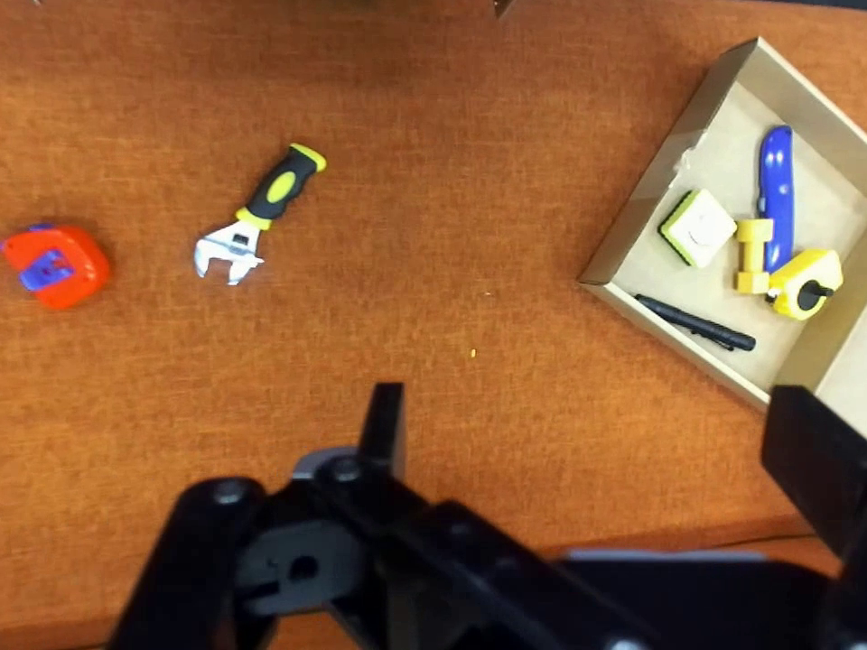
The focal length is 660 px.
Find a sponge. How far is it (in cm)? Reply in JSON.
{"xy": [702, 229], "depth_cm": 59.8}
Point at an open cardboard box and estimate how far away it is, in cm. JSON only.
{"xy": [827, 134], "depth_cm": 60.8}
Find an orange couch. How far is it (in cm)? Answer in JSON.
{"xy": [429, 271], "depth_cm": 56.3}
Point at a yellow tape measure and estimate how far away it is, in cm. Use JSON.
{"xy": [806, 281], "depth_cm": 61.9}
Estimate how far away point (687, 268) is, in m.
0.626
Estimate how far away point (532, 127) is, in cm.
57.5
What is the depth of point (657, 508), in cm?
65.3
